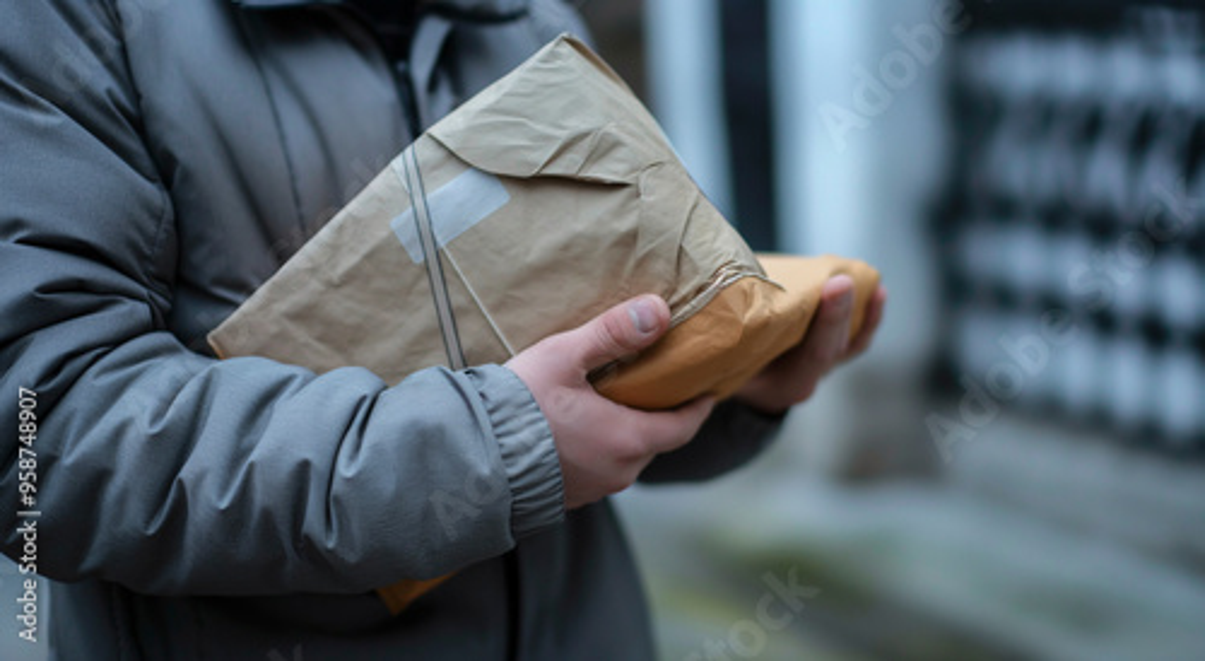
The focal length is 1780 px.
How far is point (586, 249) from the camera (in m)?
1.060
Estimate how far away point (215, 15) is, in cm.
109.5
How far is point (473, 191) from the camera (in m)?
1.067
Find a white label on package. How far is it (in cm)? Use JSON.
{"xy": [454, 211], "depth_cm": 106.6}
